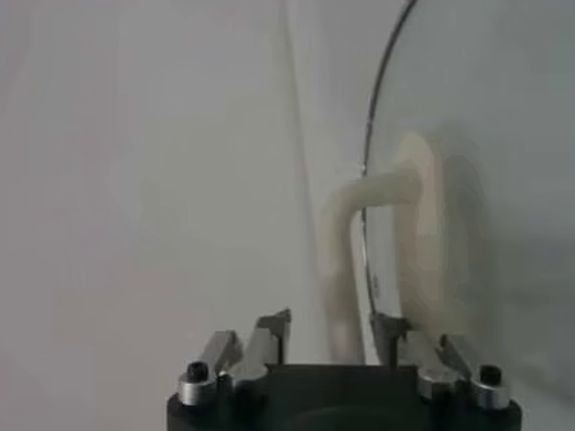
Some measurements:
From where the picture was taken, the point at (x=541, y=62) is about 15.0 centimetres away.
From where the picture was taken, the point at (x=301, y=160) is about 54.9 centimetres away.
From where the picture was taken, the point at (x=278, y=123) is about 55.7 centimetres away.
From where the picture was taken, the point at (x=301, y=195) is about 55.5 centimetres away.
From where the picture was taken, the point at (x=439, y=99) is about 22.6 centimetres away.
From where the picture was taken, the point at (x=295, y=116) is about 54.8 centimetres away.
